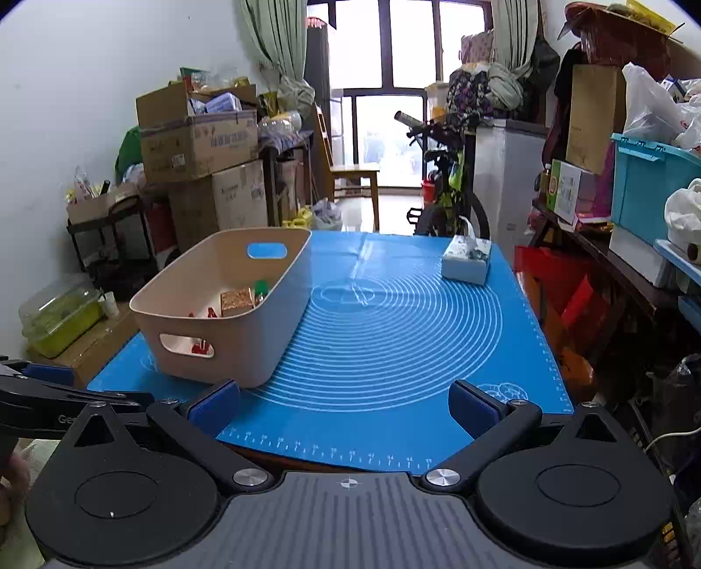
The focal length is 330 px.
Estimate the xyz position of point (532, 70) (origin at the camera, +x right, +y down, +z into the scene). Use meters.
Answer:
(1.166, -1.519, 1.435)

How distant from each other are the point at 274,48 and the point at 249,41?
21.4 cm

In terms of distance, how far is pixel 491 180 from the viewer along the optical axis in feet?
5.313

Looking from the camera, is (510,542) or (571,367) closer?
(510,542)

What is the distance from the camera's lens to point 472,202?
153.8 cm

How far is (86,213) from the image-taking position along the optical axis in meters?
0.883

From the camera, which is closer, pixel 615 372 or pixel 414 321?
pixel 414 321

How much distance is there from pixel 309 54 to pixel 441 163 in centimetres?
175.2

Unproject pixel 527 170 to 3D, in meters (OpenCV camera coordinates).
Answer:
(0.881, -0.684, 1.362)

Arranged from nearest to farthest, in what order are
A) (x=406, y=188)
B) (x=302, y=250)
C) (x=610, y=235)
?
1. (x=302, y=250)
2. (x=610, y=235)
3. (x=406, y=188)

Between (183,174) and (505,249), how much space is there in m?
1.570

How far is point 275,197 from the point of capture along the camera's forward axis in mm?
1557

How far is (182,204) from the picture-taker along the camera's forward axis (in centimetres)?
113.3

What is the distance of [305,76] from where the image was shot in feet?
6.581

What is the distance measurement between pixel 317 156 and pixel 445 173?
4.109ft

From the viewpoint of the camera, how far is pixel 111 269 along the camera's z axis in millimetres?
1066

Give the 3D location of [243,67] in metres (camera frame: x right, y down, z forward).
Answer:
(-0.721, -1.611, 1.676)

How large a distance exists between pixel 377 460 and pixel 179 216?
1.237m

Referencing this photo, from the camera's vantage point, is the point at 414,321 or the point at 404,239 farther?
the point at 404,239

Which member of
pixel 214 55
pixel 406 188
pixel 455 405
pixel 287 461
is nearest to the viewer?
pixel 455 405

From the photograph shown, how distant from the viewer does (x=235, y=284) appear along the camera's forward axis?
0.617 metres

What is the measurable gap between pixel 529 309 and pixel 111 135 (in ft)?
5.956

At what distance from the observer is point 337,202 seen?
265.9 cm
